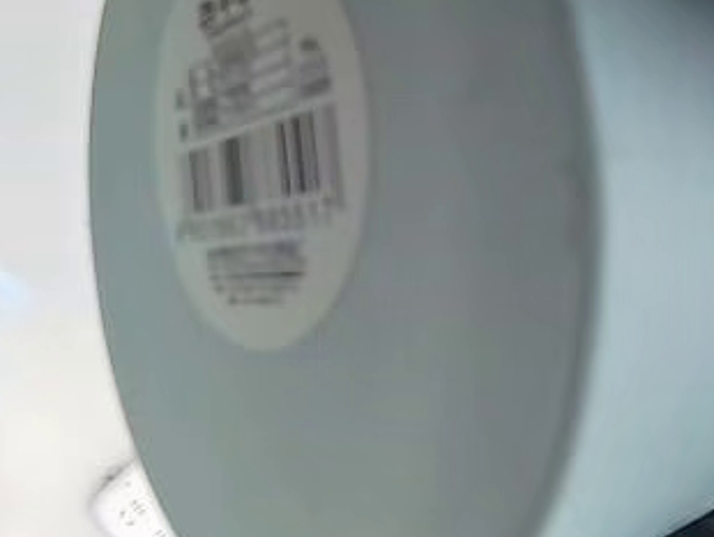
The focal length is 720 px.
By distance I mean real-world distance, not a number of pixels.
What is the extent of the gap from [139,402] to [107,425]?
27.68 inches

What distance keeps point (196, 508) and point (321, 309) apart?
3.4 cm

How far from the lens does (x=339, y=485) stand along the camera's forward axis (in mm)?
73

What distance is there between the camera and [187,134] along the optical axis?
0.083 meters

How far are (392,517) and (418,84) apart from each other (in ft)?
0.130

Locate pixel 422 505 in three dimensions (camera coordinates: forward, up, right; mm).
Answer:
(66, -21, 6)

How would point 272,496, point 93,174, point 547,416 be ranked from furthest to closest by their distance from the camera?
point 93,174
point 272,496
point 547,416

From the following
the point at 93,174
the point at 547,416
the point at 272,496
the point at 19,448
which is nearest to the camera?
the point at 547,416

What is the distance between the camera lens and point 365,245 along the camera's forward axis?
0.217 feet

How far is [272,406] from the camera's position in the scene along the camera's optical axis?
79mm

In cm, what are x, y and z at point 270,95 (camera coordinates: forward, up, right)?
(7.2, 1.7, -0.9)

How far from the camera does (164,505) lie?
97mm

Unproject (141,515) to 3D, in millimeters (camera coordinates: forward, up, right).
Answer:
(773, -242, -210)

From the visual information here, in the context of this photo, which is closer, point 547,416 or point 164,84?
point 547,416

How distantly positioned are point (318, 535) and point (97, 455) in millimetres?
737

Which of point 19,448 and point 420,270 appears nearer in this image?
point 420,270

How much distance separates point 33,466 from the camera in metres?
0.725

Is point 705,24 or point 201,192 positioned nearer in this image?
point 705,24

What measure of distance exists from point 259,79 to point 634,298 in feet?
0.139

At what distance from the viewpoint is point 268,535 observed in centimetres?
8.1

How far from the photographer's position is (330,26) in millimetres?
65

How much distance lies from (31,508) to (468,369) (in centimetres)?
76.2

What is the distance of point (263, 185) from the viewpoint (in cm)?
7.5
